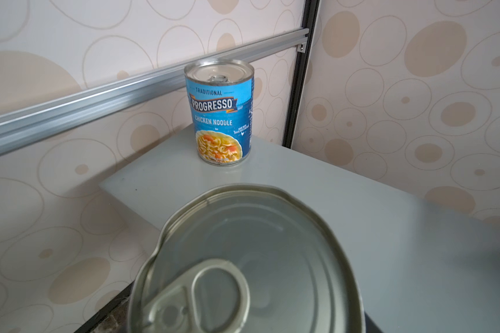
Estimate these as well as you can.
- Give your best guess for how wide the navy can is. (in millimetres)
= 75
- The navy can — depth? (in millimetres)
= 213
